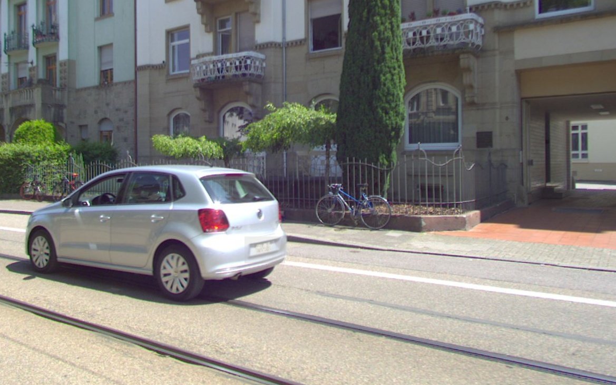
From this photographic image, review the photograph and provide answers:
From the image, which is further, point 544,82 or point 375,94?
point 544,82

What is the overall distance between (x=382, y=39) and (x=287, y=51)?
816cm

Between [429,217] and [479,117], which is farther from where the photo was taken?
[479,117]

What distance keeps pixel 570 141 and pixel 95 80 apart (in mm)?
23418

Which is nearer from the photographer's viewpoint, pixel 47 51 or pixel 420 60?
pixel 420 60

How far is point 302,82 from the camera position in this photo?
19.5 metres

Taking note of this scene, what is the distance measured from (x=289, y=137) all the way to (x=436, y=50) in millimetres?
5832

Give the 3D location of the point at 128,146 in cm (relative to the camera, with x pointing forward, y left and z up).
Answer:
(2435, 862, 213)

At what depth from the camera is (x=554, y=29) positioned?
50.0 feet

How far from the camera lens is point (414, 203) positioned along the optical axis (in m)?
11.4

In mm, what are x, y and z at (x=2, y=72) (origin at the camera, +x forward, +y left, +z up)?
(29158, 18452, 7009)

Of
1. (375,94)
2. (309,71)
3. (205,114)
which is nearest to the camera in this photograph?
(375,94)

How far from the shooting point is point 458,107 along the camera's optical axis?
56.5 feet

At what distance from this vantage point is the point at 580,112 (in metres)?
22.0

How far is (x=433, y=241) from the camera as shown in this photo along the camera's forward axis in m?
10.6

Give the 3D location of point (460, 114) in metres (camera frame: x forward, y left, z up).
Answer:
(16.69, -4.53, 2.33)

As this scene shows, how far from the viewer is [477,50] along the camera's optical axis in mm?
15903

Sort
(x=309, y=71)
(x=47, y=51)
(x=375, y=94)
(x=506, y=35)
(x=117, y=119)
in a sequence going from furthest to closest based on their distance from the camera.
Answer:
(x=47, y=51) → (x=117, y=119) → (x=309, y=71) → (x=506, y=35) → (x=375, y=94)

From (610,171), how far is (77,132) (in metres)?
32.7

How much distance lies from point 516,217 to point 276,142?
244 inches

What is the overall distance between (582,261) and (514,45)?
28.1 feet

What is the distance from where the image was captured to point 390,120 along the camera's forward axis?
12.2 meters

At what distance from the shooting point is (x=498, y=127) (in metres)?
16.0
